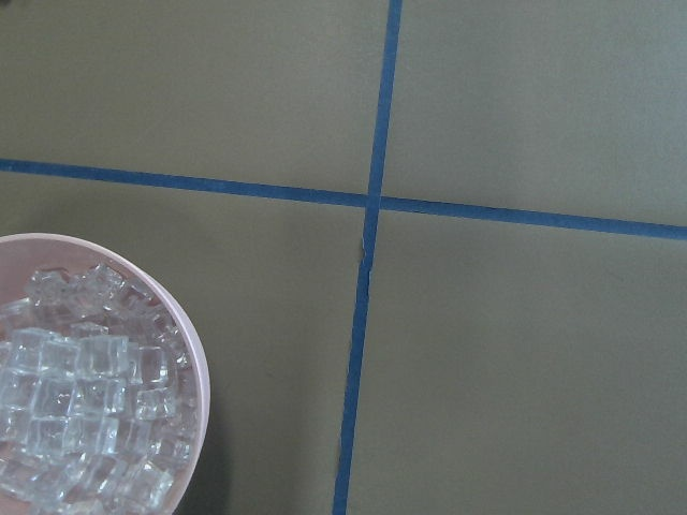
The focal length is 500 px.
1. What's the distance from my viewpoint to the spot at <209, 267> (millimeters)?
383
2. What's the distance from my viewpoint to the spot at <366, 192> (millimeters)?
383
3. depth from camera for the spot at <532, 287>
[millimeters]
372
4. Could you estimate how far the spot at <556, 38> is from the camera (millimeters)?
388
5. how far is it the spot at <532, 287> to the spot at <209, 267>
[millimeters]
246
